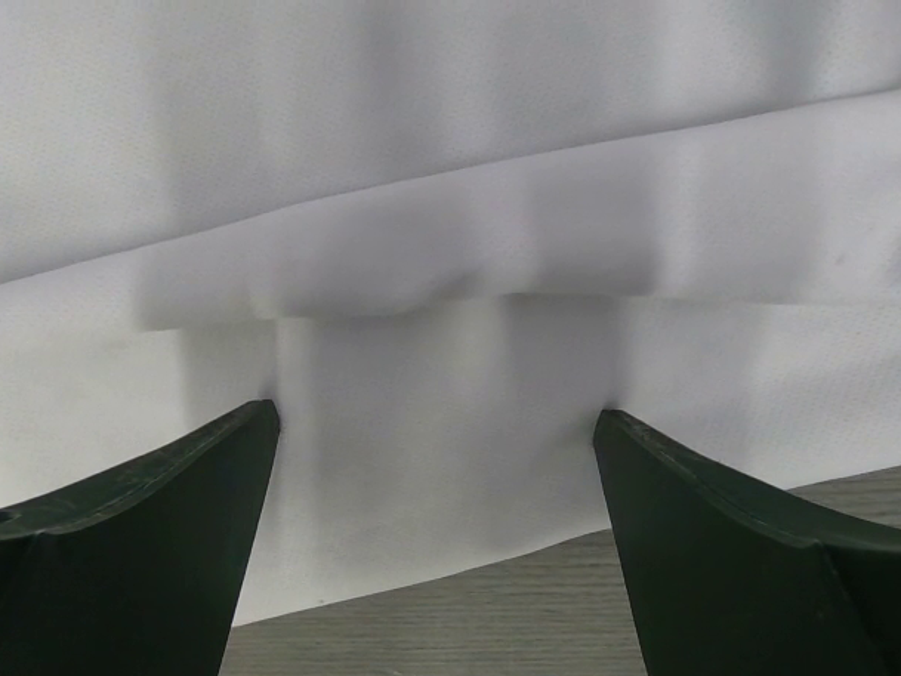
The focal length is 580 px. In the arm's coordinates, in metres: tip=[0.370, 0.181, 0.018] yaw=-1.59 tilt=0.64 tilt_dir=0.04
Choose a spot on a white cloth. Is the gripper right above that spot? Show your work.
White cloth: at (451, 228)
Going straight down, the gripper lands at: (432, 420)
Error right in the image ≈ 0.005 m
Error up in the image ≈ 0.049 m
Image right, in the arm's axes = (cos(yaw), sin(yaw)) = (cos(-1.59), sin(-1.59)) = (-0.019, -1.000)
Image up, in the arm's axes = (-sin(yaw), cos(yaw)) = (1.000, -0.019)
Move = error right × image right + error up × image up = 0.005 × (-0.019, -1.000) + 0.049 × (1.000, -0.019) = (0.049, -0.006) m
Target = tip + move = (0.370, 0.181) + (0.049, -0.006) = (0.419, 0.175) m
Length of the move = √(0.049² + (-0.006)²) = 0.049 m
Lined up (within 0.02 m)? 0.049 ≥ 0.02, so no
